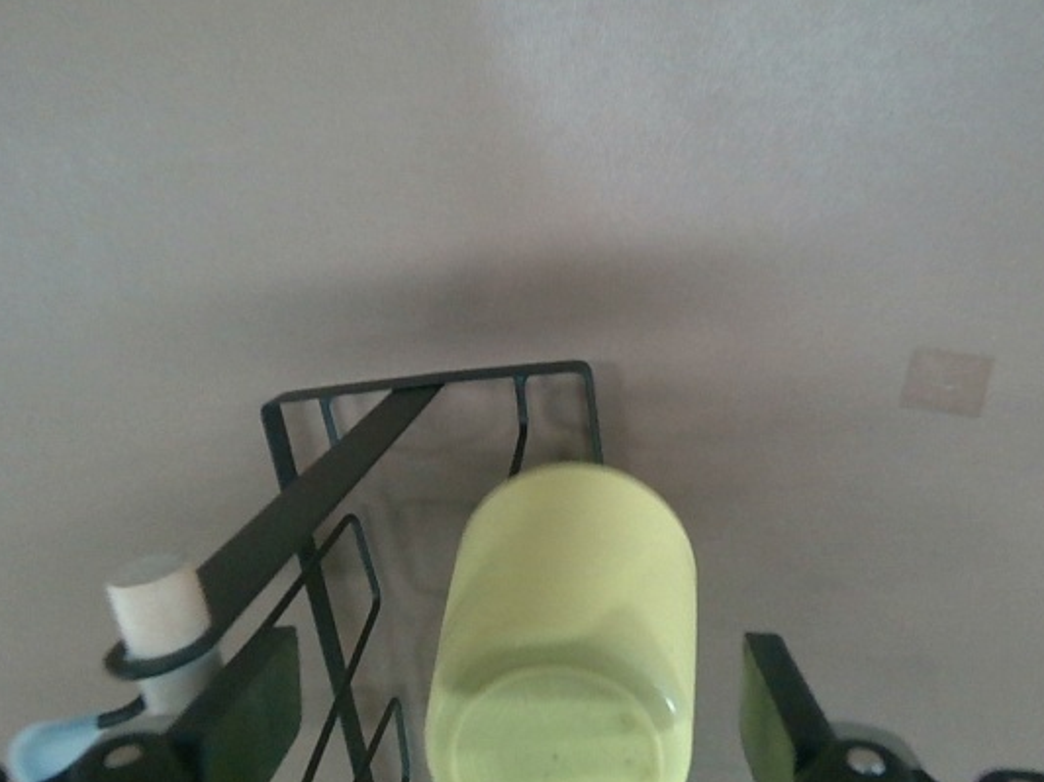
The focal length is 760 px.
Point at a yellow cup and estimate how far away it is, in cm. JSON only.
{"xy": [561, 702], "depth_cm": 15.1}
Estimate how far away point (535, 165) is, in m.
0.275
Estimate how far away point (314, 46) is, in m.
0.271
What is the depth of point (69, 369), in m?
0.315
